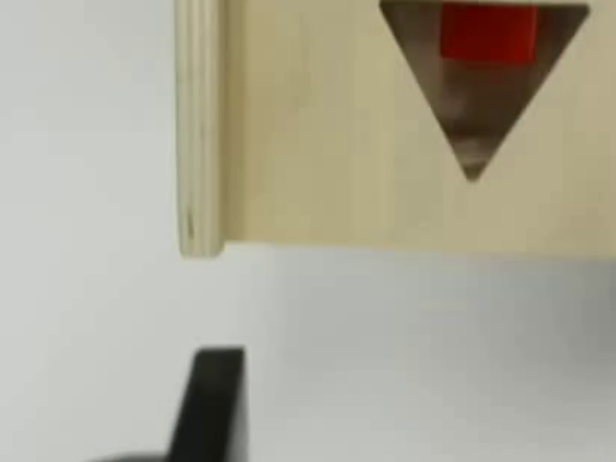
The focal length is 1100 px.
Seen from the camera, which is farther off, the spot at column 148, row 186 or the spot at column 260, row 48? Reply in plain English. The spot at column 148, row 186 is farther.
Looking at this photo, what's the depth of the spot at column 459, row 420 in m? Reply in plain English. That's 0.414 m.
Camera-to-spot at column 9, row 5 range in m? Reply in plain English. 0.387 m, roughly.
